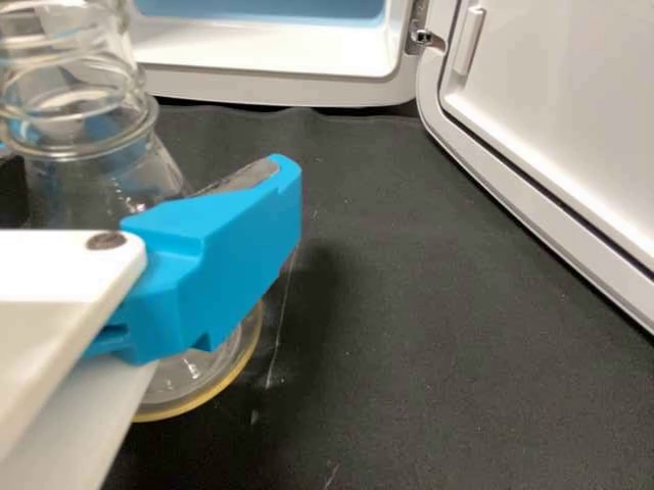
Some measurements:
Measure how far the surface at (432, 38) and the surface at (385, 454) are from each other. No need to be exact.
0.24 m
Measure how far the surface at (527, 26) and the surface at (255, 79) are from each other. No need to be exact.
0.18 m
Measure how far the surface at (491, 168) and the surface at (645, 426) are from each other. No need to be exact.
0.14 m
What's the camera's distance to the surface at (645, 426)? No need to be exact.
0.17 m
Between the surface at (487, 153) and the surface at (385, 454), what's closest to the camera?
the surface at (385, 454)
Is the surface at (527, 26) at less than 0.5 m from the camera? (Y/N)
Y
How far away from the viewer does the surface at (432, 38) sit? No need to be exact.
0.28 m
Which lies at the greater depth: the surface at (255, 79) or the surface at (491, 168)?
the surface at (255, 79)
